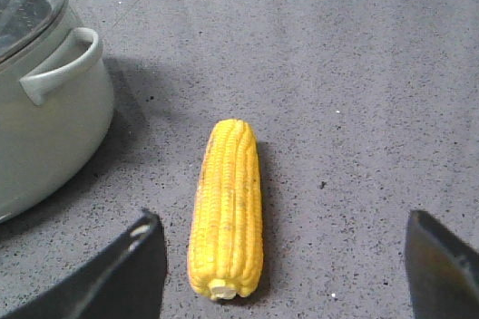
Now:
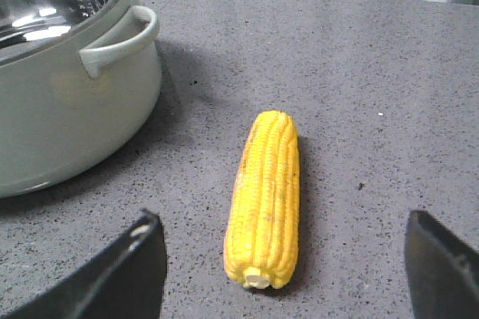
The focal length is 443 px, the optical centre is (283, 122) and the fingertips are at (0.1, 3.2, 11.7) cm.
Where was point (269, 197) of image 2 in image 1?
[229, 207]
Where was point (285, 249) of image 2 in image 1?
[248, 257]
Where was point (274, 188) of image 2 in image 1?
[234, 197]
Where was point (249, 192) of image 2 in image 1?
[208, 204]
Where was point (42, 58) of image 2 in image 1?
out of view
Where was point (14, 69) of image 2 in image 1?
out of view
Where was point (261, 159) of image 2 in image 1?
[219, 169]
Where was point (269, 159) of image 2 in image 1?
[227, 169]
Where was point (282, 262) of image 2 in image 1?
[246, 270]
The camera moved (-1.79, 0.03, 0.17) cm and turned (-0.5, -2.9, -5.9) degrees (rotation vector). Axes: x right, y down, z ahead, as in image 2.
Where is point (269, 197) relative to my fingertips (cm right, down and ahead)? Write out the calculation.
Same point in image 1: (229, 207)
Lens distortion: small
Without the rotation = (229, 207) rotated by (0.5, 2.9, 5.9) degrees = (243, 198)
Shift in x = 243 - 269 = -26 px
Pixels from centre = 243 - 283 = -40 px
Depth = (focal length · move right - pixels from centre · move ahead) / shift = (443 · (-1.79) - (-40) · 0.17) / (-26) = (-792.97 - (-6.8)) / (-26) = -786.17 / (-26) = 30.2 cm
Right of the camera = (x - centre x) · depth / focal length = (269 - 283) · 30.2 / 443 = -1.0 cm
Down from the camera = (y - centre y) · depth / focal length = (197 - 122) · 30.2 / 443 = 5.1 cm
From the fingertips = (right, down, depth) - fingertips = (-1.0, 5.1, 30.2) - (0.1, 3.2, 11.7) = (-1.1, 1.9, 18.5) cm
Between the fingers? no
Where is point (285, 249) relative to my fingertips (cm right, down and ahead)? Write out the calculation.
Same point in image 1: (248, 257)
Lens distortion: small
Without the rotation = (248, 257) rotated by (0.5, 2.9, 5.9) degrees = (257, 249)
Shift in x = 257 - 285 = -28 px
Pixels from centre = 257 - 283 = -26 px
Depth = (focal length · move right - pixels from centre · move ahead) / shift = (443 · (-1.79) - (-26) · 0.17) / (-28) = (-792.97 - (-4.42)) / (-28) = -788.55 / (-28) = 28.2 cm
Right of the camera = (x - centre x) · depth / focal length = (285 - 283) · 28.2 / 443 = 0.1 cm
Down from the camera = (y - centre y) · depth / focal length = (249 - 122) · 28.2 / 443 = 8.1 cm
From the fingertips = (right, down, depth) - fingertips = (0.1, 8.1, 28.2) - (0.1, 3.2, 11.7) = (0.0, 4.9, 16.5) cm
Between the fingers? no
